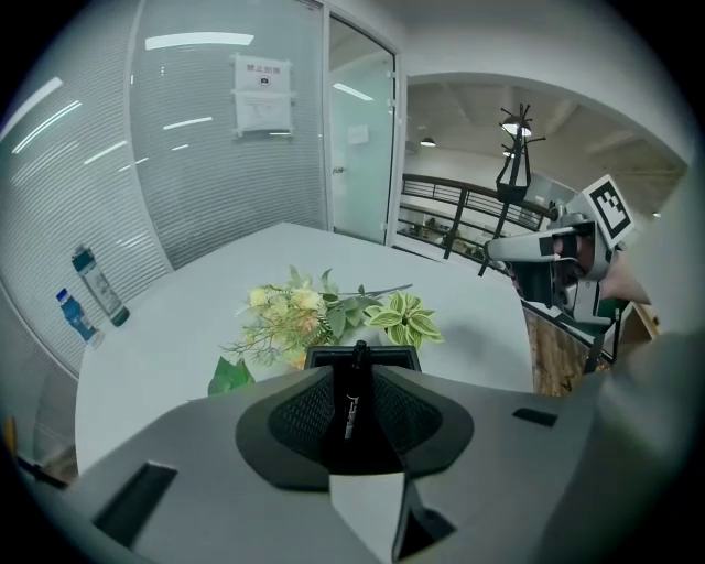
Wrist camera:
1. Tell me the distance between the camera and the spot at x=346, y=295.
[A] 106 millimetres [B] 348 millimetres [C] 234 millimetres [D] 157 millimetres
B
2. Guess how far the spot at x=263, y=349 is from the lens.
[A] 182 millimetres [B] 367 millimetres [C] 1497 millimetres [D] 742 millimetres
A
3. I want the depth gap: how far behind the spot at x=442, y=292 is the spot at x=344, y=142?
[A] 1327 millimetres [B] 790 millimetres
A
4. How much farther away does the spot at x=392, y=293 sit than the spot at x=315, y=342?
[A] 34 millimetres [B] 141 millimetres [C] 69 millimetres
B
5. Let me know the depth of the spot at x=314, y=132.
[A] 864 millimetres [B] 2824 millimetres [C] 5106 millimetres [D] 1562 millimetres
A
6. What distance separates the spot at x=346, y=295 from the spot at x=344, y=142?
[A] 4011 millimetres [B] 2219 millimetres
B
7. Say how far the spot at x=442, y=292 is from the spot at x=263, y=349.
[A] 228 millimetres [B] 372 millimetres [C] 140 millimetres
B
